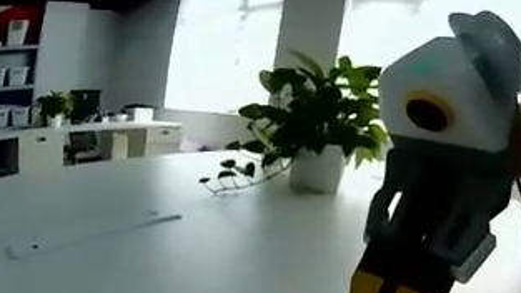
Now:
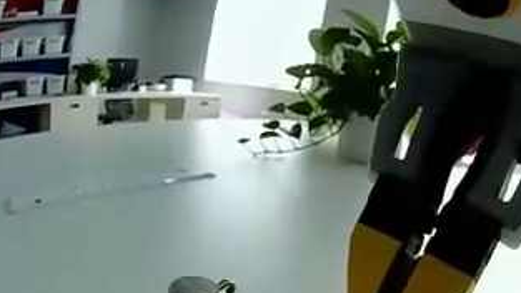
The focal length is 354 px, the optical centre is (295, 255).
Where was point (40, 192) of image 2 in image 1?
[35, 236]
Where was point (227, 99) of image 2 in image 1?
[187, 126]
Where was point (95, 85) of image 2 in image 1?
[60, 118]
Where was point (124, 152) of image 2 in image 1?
[99, 196]
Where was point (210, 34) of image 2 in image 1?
[169, 62]
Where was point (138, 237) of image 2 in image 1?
[126, 276]
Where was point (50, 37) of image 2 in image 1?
[14, 68]
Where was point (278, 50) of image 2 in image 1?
[233, 76]
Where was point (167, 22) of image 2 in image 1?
[126, 51]
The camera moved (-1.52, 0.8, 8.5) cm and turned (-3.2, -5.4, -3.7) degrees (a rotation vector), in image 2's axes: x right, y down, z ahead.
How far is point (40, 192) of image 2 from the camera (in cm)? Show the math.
In image 1: (35, 236)
Lens distortion: too large to triangulate
Estimated depth ≈ 34.7 cm
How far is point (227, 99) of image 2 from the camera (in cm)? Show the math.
In image 1: (187, 126)
Lens distortion: too large to triangulate
Estimated depth ≈ 380.8 cm
